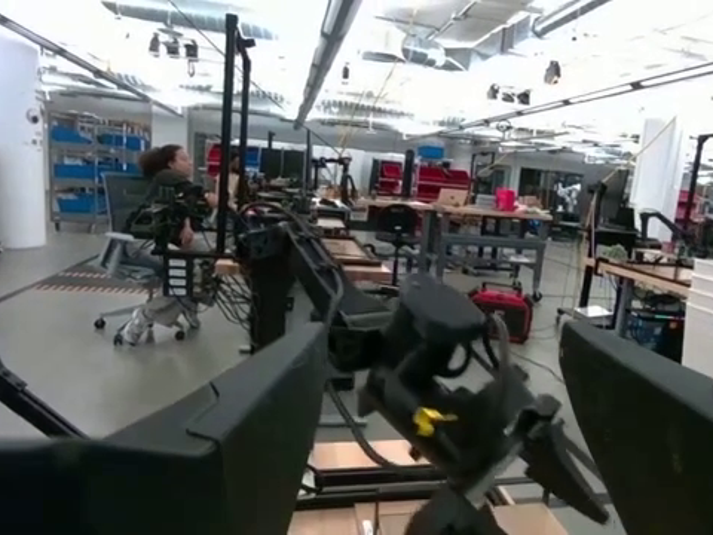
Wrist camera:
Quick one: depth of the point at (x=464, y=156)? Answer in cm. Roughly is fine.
Close to 572 centimeters.

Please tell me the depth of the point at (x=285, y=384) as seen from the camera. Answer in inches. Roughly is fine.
Roughly 3 inches from the viewpoint.

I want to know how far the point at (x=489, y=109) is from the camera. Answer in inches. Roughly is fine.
Approximately 218 inches.

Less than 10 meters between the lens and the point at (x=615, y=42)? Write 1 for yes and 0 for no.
1

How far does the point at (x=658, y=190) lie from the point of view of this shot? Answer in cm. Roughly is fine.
Roughly 429 centimeters from the viewpoint.

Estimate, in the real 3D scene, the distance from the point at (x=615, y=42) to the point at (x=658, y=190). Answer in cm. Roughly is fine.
Around 169 centimeters, point to point.

